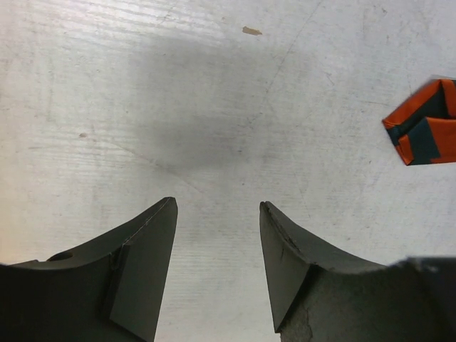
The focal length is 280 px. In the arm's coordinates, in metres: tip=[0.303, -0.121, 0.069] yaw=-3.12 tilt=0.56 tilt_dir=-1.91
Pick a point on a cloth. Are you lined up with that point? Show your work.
Cloth: pixel (420, 127)
Where the gripper would land: (204, 170)
Offset right in the picture ≈ 0.164 m
Offset up in the picture ≈ 0.026 m
Picture right, in the arm's axes = (cos(yaw), sin(yaw)) = (cos(-3.12), sin(-3.12)) = (-1.000, -0.022)
Picture up, in the arm's axes = (-sin(yaw), cos(yaw)) = (0.022, -1.000)
Move = offset right · picture right + offset up · picture up = 0.164 · (-1.000, -0.022) + 0.026 · (0.022, -1.000) = (-0.163, -0.030) m
New position = tip + move = (0.303, -0.121) + (-0.163, -0.030) = (0.140, -0.151) m
Length of the move = √((-0.163)² + (-0.030)²) = 0.166 m
Lined up (within 0.02 m)? 0.166 ≥ 0.02, so no
